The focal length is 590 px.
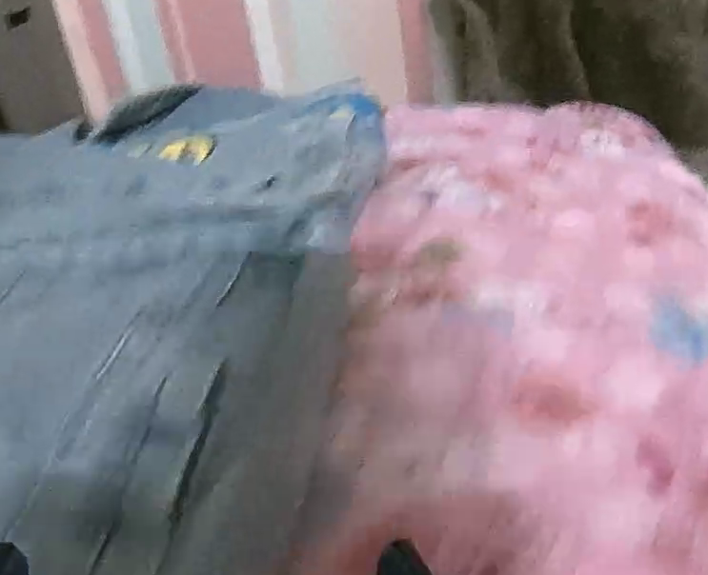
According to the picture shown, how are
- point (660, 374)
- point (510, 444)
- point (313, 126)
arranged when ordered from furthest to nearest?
1. point (313, 126)
2. point (660, 374)
3. point (510, 444)

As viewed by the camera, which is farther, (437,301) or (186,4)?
(186,4)

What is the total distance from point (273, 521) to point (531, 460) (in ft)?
0.29

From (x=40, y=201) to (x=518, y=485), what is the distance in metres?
0.34

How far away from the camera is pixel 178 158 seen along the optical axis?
380 millimetres

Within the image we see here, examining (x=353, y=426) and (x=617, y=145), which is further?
(x=617, y=145)

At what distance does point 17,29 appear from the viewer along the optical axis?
74.4cm

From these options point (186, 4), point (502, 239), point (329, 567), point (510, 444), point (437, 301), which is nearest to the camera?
point (329, 567)

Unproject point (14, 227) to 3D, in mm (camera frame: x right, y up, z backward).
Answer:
(-214, 46, -330)

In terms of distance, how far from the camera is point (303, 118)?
38.2 cm

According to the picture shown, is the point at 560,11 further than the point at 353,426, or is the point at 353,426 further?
the point at 560,11

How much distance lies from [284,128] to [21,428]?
10.31 inches

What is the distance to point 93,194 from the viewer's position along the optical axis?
1.153 feet

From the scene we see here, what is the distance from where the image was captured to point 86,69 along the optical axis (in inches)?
37.09

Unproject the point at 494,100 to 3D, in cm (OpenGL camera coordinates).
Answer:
(19.3, 24.7, -73.0)

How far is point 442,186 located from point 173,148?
0.609 ft

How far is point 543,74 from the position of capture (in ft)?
1.69

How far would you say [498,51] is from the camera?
0.56 metres

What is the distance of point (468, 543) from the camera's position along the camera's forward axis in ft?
0.52

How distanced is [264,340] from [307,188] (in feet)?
0.39

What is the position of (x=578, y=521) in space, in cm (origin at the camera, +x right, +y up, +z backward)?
(7.4, -6.8, -16.3)

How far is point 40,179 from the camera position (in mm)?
377

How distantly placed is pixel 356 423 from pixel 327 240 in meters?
0.12
